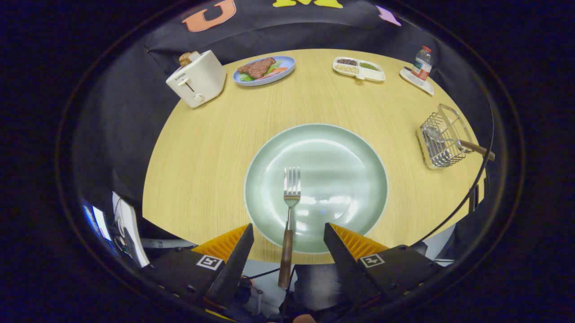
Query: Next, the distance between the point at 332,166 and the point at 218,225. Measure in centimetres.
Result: Around 21.2 centimetres.
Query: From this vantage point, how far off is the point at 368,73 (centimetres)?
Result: Around 28.1 centimetres.
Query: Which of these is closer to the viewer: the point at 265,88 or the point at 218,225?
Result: The point at 218,225.
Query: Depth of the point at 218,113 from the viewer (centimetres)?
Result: Around 30.8 centimetres.
